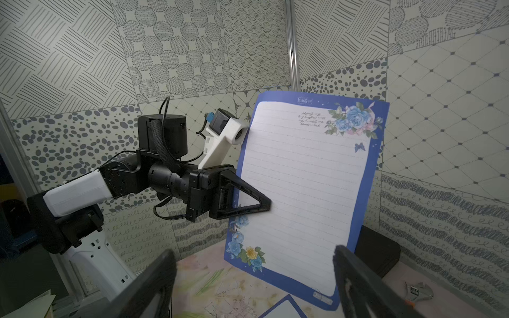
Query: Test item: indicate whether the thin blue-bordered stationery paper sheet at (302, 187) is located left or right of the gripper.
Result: right
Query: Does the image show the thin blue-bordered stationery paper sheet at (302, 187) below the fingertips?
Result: no
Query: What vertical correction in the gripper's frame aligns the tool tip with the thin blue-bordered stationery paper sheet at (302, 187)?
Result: down by 4.9 cm
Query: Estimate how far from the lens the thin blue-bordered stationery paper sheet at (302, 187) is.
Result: approx. 23.0 cm
